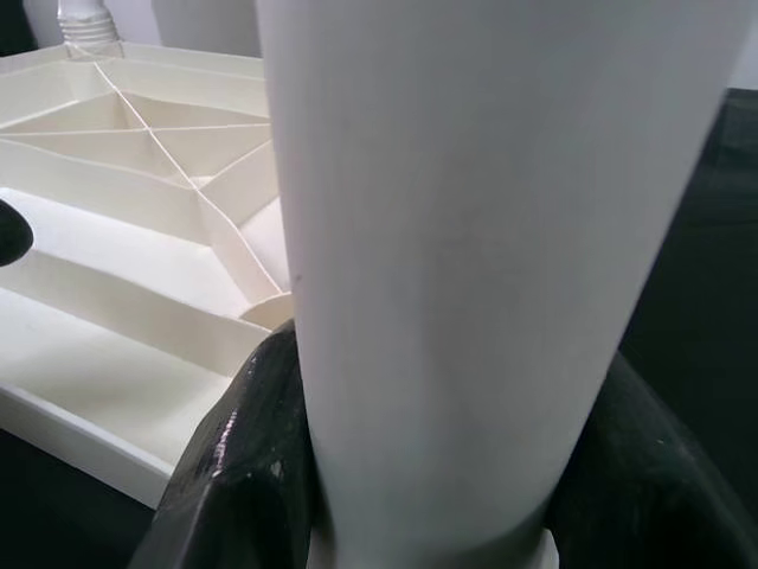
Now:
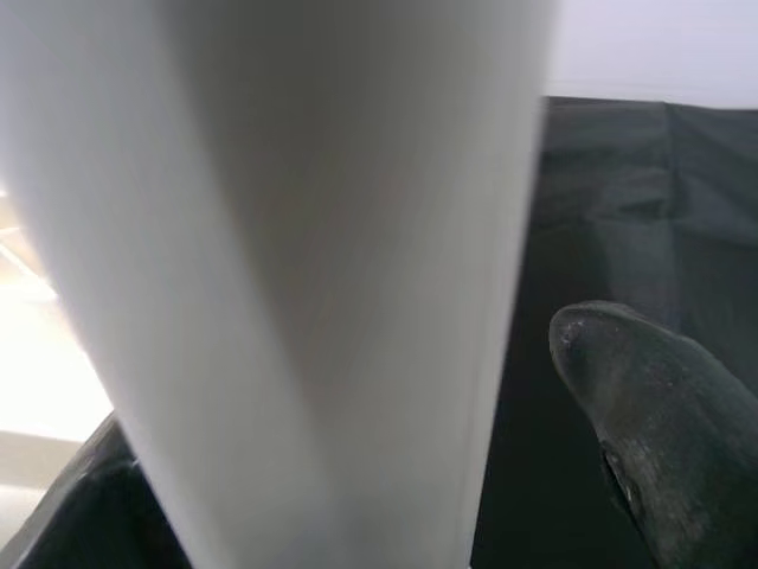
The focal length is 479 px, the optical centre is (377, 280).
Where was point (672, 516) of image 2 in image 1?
on the gripper
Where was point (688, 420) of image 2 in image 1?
on the gripper
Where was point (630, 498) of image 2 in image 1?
on the gripper
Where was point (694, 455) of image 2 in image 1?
on the gripper
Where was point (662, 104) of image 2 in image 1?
out of view
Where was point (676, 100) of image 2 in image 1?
out of view
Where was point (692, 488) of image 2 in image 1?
on the gripper
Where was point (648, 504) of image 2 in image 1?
on the gripper
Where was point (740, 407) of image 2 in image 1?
on the gripper
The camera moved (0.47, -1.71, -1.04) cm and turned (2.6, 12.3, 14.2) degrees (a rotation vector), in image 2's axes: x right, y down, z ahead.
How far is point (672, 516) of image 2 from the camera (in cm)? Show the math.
Match in image 1: it moves with the camera, so can't triangulate
Depth by eye ≈ 6.4 cm
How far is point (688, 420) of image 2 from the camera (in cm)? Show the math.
Match in image 1: it moves with the camera, so can't triangulate
Depth by eye ≈ 6.3 cm
